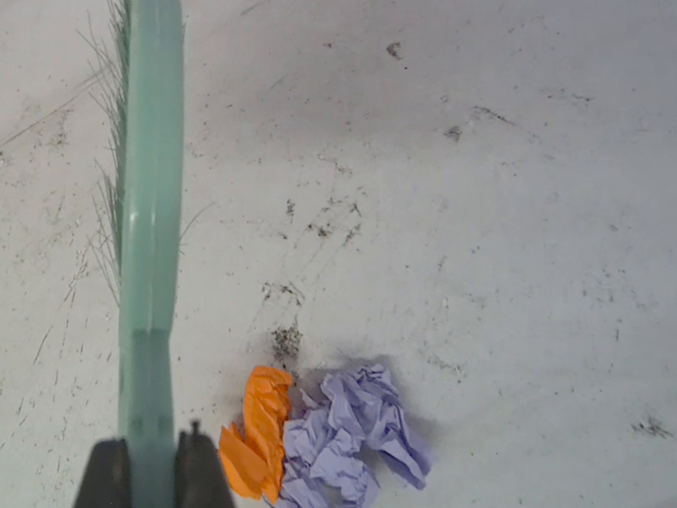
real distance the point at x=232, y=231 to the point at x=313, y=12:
13.9 cm
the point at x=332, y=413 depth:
29.6 cm
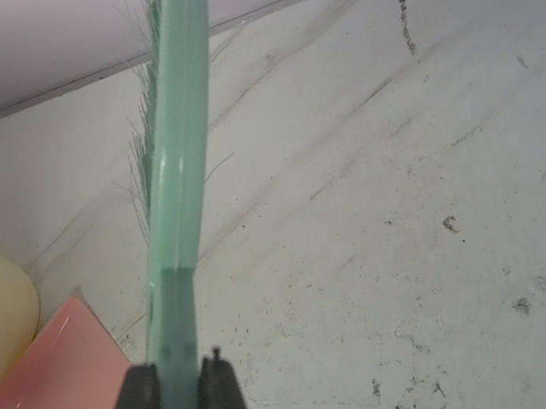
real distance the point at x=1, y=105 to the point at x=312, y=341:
51.2 cm
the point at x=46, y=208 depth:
51.6 cm
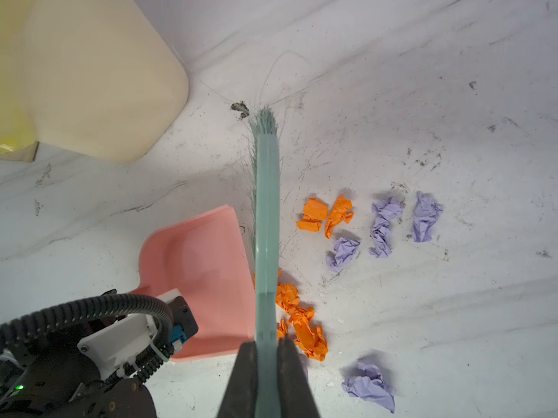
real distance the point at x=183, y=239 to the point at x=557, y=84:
50.0 cm
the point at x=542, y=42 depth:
32.8 cm
